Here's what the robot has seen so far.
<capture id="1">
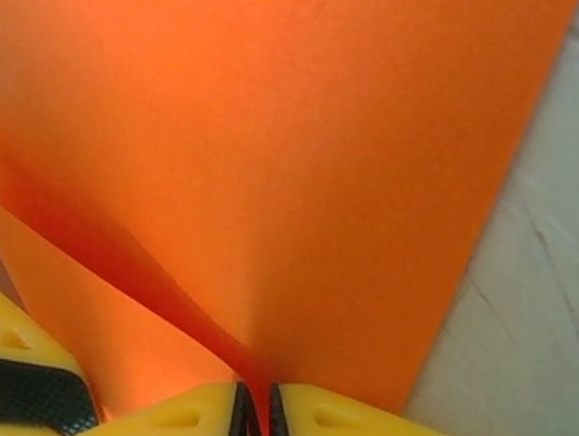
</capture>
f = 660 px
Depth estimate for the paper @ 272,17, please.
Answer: 0.070 metres.
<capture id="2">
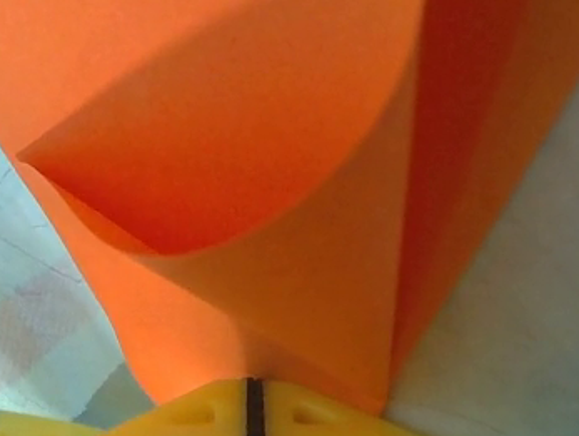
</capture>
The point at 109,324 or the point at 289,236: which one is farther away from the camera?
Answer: The point at 109,324.
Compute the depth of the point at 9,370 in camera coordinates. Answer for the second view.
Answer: 0.192 metres.
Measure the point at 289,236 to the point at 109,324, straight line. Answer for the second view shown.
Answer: 0.064 metres.
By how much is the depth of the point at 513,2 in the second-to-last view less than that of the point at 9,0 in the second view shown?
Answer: 0.024 metres.
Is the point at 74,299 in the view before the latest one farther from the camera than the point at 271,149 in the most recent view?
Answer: Yes.
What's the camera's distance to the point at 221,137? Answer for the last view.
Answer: 0.069 metres.
